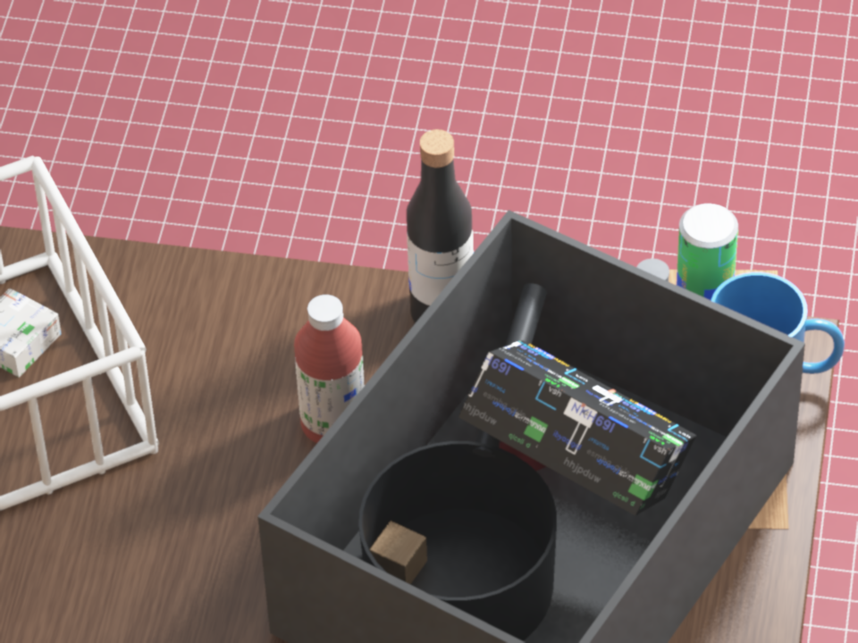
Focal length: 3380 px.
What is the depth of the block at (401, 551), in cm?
299.0
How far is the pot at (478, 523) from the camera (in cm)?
298.5
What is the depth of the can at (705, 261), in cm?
316.2
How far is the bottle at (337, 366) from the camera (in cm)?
302.2
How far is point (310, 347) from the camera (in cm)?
298.3
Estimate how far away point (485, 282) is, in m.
3.03
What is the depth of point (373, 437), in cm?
294.1
